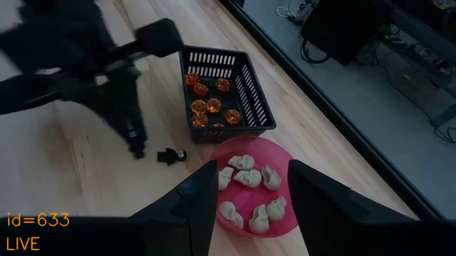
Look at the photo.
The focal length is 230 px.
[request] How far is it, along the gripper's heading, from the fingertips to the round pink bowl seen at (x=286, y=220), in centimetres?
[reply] Roughly 11.1 centimeters ahead of the tips.
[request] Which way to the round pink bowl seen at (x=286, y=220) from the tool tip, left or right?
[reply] right
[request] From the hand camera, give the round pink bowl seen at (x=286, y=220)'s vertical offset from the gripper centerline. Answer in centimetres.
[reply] Moving 13.1 centimeters down aligns it.
